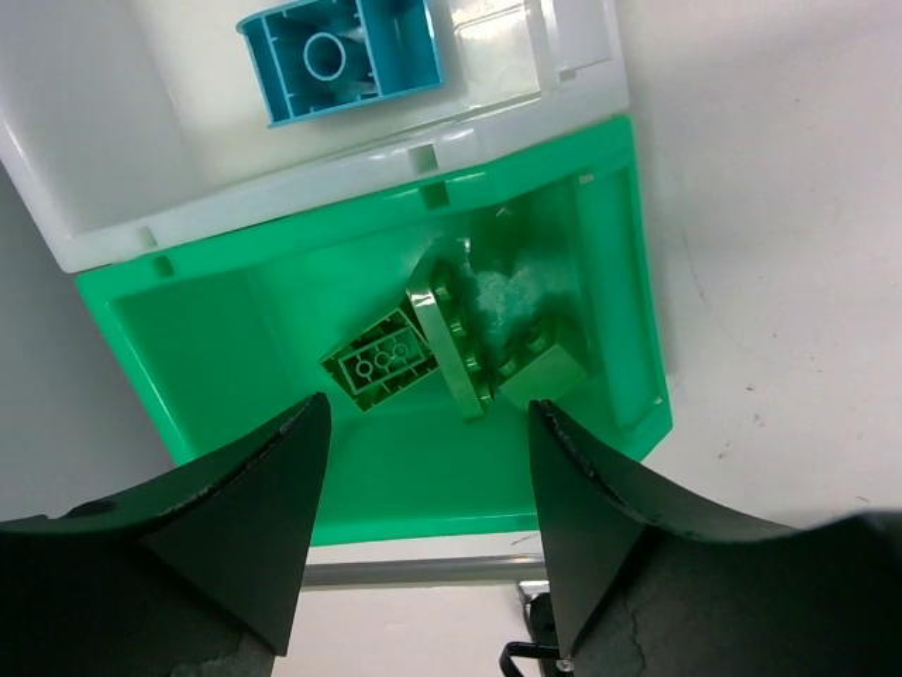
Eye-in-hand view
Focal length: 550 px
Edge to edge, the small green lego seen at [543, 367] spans 3.8 centimeters.
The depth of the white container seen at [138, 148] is 19.9 centimeters.
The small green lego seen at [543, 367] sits 21.2 centimeters from the camera.
